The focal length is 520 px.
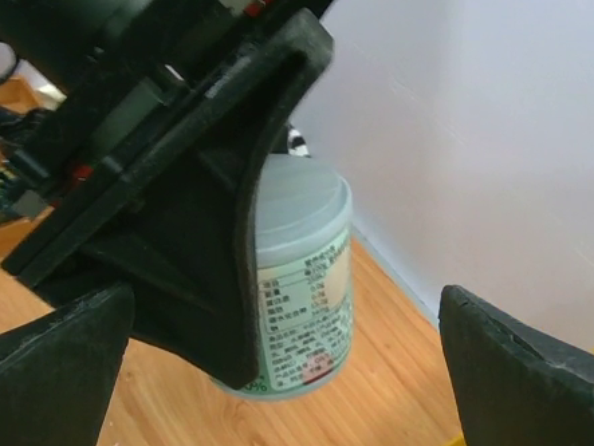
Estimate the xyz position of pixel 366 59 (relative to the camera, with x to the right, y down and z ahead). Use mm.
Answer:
(106, -249, 794)

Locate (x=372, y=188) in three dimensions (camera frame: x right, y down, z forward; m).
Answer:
(0.123, -0.057, 0.857)

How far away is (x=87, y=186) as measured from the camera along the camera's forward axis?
12.2 cm

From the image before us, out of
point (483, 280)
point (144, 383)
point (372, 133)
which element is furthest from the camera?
point (372, 133)

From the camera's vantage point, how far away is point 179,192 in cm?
13.6

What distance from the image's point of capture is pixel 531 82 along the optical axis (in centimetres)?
62.8

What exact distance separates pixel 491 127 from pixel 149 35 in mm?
636

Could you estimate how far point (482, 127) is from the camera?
2.269ft

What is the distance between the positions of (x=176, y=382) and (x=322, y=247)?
0.489 m

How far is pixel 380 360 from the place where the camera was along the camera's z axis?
0.720 meters

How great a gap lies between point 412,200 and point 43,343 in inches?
29.27

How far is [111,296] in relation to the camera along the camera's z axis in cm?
14.0

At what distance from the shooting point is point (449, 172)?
0.745 meters

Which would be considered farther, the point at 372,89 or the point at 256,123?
the point at 372,89

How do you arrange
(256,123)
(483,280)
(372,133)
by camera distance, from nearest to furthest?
1. (256,123)
2. (483,280)
3. (372,133)

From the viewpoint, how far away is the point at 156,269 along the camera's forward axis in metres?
0.145

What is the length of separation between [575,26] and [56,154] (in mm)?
611

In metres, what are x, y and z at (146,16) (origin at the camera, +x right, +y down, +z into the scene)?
(-0.034, -0.047, 0.119)

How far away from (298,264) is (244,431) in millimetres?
485

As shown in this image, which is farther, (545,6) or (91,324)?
(545,6)

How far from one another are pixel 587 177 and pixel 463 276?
234 mm

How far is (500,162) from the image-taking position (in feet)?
2.251

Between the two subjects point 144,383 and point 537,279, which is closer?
point 144,383
